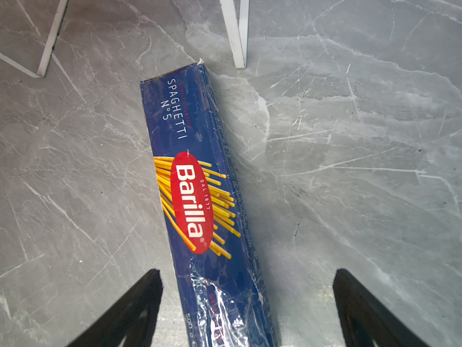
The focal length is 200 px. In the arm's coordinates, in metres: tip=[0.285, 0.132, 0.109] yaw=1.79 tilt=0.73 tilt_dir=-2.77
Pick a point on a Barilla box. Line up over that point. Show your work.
Barilla box: at (221, 287)
Where the gripper would land: (262, 250)
Gap right in the picture: about -0.028 m
Gap up in the picture: about -0.019 m
Picture right, in the arm's axes = (cos(yaw), sin(yaw)) = (cos(1.79), sin(1.79)) = (-0.217, 0.976)
Picture up, in the arm's axes = (-sin(yaw), cos(yaw)) = (-0.976, -0.217)
Move = gap right * picture right + gap up * picture up = -0.028 * (-0.217, 0.976) + (-0.019) * (-0.976, -0.217) = (0.025, -0.023) m
Goal = tip + move = (0.285, 0.132) + (0.025, -0.023) = (0.310, 0.109) m
Distance to move = sqrt(0.025^2 + (-0.023)^2) = 0.034 m
Lined up already (within 0.02 m)? 0.034 >= 0.02, so no
